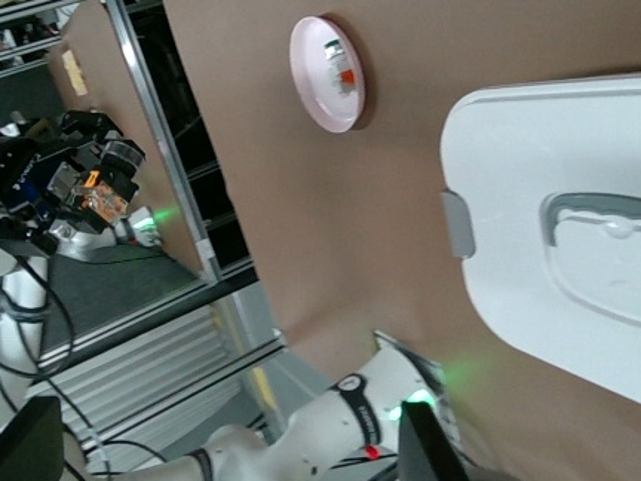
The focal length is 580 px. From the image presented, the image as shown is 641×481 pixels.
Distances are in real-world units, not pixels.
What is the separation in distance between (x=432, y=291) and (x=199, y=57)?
82.3 cm

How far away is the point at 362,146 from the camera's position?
0.907 m

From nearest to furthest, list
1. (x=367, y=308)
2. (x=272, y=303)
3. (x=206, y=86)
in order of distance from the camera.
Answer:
(x=367, y=308), (x=206, y=86), (x=272, y=303)

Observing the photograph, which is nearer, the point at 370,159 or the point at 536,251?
the point at 536,251

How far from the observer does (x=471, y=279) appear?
0.552 m

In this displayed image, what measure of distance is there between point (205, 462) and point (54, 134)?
64.9cm

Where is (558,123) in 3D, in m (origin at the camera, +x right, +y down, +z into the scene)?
(0.162, -0.080, 0.401)

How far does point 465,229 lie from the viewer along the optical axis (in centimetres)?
53.0

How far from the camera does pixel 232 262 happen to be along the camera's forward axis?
2364 millimetres

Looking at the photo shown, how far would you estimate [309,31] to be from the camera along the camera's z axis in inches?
34.19

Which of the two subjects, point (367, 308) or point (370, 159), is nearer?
point (370, 159)

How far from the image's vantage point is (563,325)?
480mm

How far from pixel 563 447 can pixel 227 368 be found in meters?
1.068

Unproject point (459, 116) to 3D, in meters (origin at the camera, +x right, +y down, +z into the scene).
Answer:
(0.115, -0.104, 0.485)

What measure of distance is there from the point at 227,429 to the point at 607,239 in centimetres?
73.1

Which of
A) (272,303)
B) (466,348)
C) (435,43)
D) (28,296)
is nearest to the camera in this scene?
(28,296)

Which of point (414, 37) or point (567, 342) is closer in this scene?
point (567, 342)

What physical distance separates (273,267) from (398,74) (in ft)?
2.756

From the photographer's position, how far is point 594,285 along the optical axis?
43.5 cm

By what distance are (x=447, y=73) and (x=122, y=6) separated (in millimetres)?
1693

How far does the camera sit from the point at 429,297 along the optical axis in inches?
36.61

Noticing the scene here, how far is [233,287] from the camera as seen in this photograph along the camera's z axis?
2.363 metres

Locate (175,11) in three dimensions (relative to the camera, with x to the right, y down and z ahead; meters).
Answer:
(-0.356, -0.565, 1.358)
